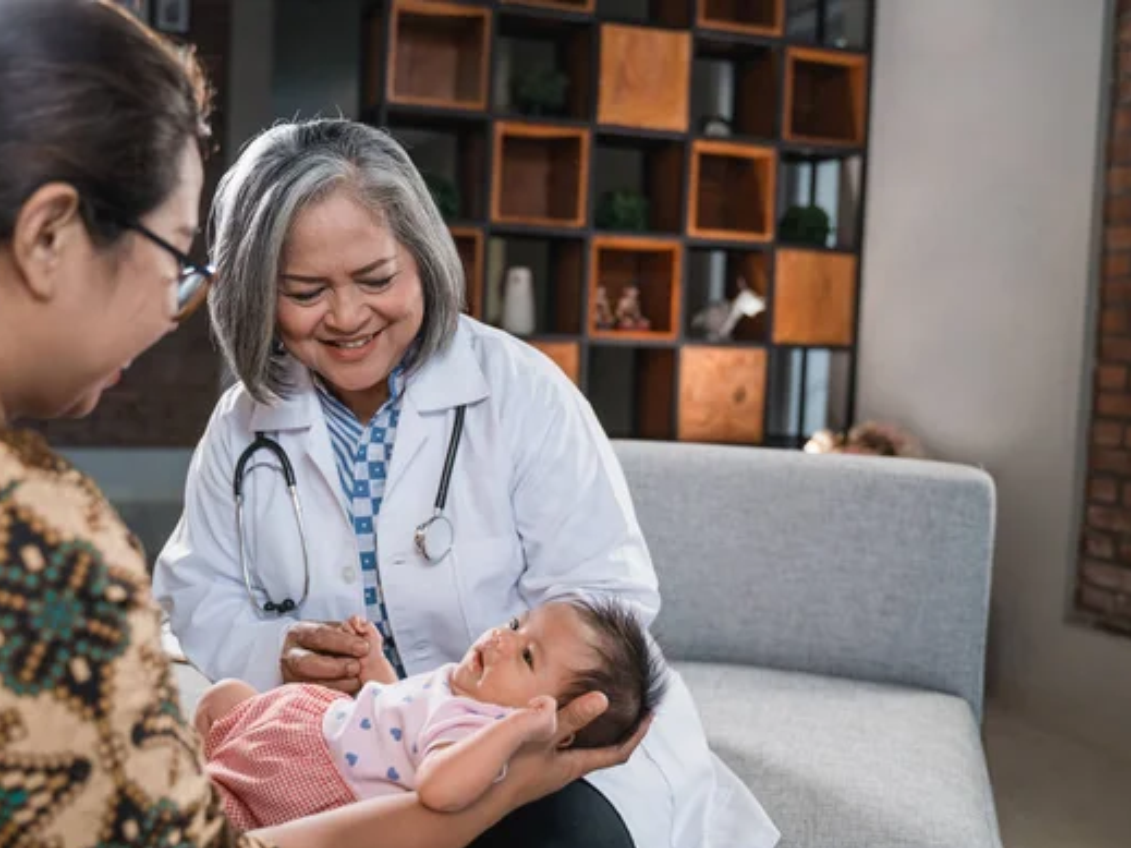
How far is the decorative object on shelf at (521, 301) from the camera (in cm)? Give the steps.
Opposite edges: (518, 265), (518, 335)
Physical span ≈ 24.5 cm
Span in the image = 335 - 265 = 70 px
Focal length ≈ 1300 px
Depth = focal length · physical span / span in the image = 1300 · 24.5 / 70 = 455.0 cm
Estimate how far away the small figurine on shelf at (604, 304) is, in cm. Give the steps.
Opposite edges: (601, 283), (601, 330)
Physical span ≈ 16.8 cm
Span in the image = 330 - 283 = 47 px
Depth = focal length · physical span / span in the image = 1300 · 16.8 / 47 = 464.7 cm
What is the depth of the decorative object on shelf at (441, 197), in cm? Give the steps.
Opposite edges: (431, 172), (454, 219)
Physical span ≈ 17.2 cm
Span in the image = √((454 - 431)² + (219 - 172)²) = 52 px
Depth = focal length · physical span / span in the image = 1300 · 17.2 / 52 = 430.0 cm
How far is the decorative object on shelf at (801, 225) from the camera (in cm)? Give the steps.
Opposite edges: (778, 225), (830, 225)
Physical span ≈ 19.5 cm
Span in the image = 830 - 778 = 52 px
Depth = focal length · physical span / span in the image = 1300 · 19.5 / 52 = 487.5 cm
